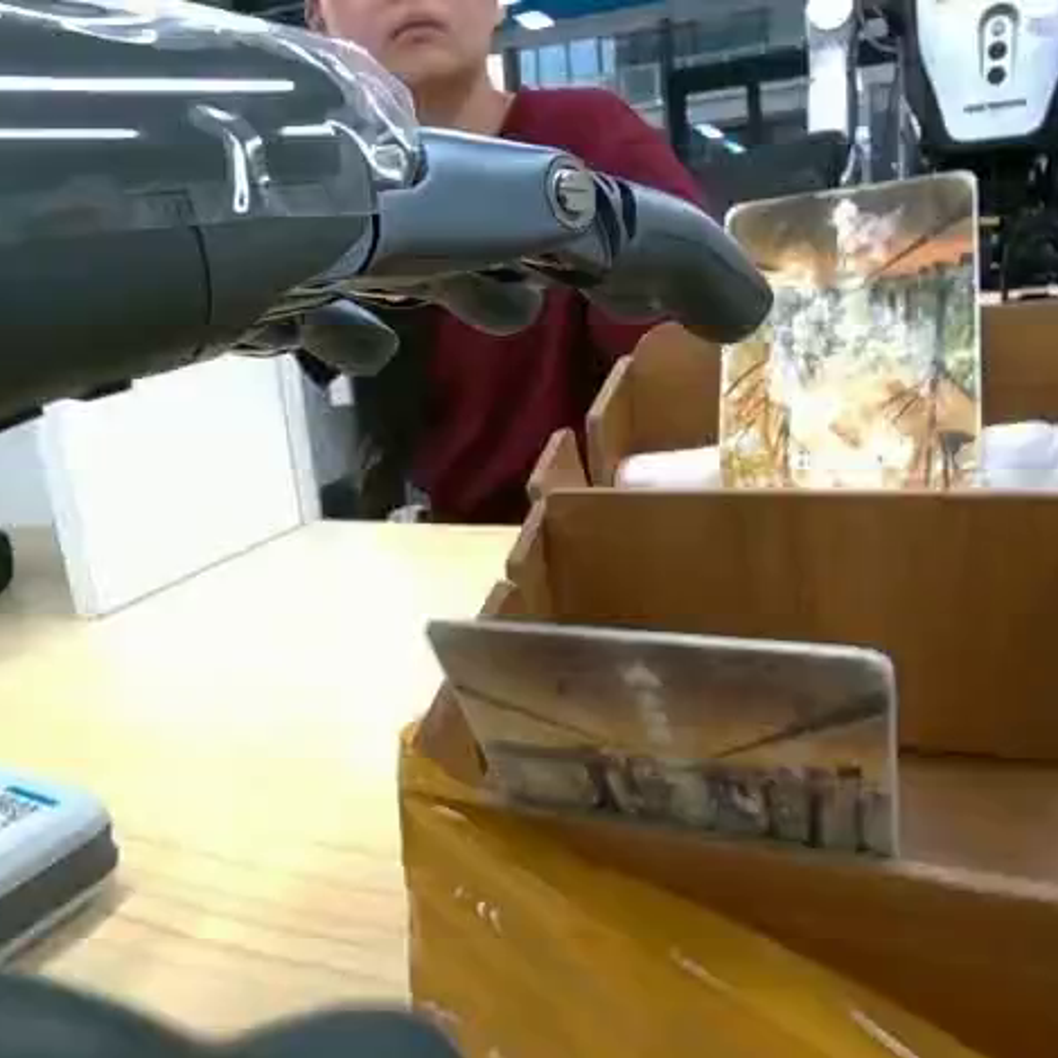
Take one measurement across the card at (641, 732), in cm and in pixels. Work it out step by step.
Real size ≈ 5.0 cm
Endpoints: (467, 719), (895, 753)
Apparent size = √((895 - 467)² + (753 - 719)²) = 429 px
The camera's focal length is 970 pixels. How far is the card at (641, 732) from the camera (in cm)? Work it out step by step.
Depth = focal length × real size / apparent size = 970 × 5.0 / 429 = 11.3 cm
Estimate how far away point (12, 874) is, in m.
0.229
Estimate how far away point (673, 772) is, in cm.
11.2
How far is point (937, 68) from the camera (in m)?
1.661
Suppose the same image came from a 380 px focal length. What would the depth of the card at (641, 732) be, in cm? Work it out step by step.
Depth = focal length × real size / apparent size = 380 × 5.0 / 429 = 4.4 cm
